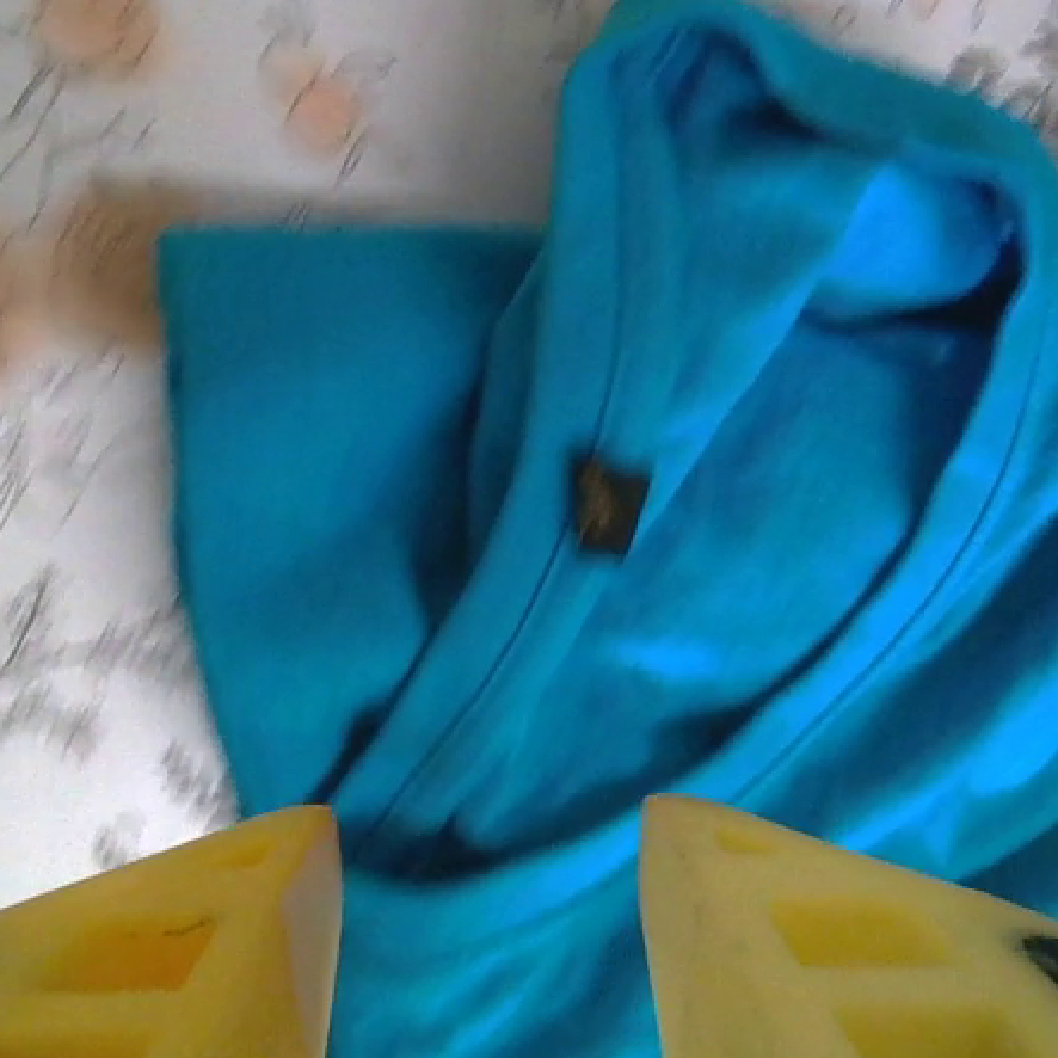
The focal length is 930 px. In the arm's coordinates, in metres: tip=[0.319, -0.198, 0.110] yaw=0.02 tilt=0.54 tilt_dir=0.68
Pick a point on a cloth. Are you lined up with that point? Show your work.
Cloth: pixel (908, 385)
Going straight down, the gripper lands at: (306, 658)
Offset right in the picture ~ 0.121 m
Offset up in the picture ~ 0.044 m
Picture right, in the arm's axes = (cos(yaw), sin(yaw)) = (cos(0.02), sin(0.02)) = (1.000, 0.020)
Picture up, in the arm's axes = (-sin(yaw), cos(yaw)) = (-0.020, 1.000)
Move = offset right * picture right + offset up * picture up = 0.121 * (1.000, 0.020) + 0.044 * (-0.020, 1.000) = (0.120, 0.046) m
Target = tip + move = (0.319, -0.198) + (0.120, 0.046) = (0.439, -0.152) m
Distance to move = sqrt(0.120**2 + 0.046**2) = 0.129 m
Lined up (within 0.02 m)? 0.129 >= 0.02, so no
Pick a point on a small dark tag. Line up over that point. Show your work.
Small dark tag: pixel (612, 495)
Going straight down, the gripper lands at: (306, 658)
Offset right in the picture ~ 0.047 m
Offset up in the picture ~ 0.027 m
Picture right, in the arm's axes = (cos(yaw), sin(yaw)) = (cos(0.02), sin(0.02)) = (1.000, 0.020)
Picture up, in the arm's axes = (-sin(yaw), cos(yaw)) = (-0.020, 1.000)
Move = offset right * picture right + offset up * picture up = 0.047 * (1.000, 0.020) + 0.027 * (-0.020, 1.000) = (0.046, 0.028) m
Target = tip + move = (0.319, -0.198) + (0.046, 0.028) = (0.365, -0.170) m
Distance to move = sqrt(0.046**2 + 0.028**2) = 0.054 m
Lined up before the move (within 0.02 m)? 0.054 >= 0.02, so no
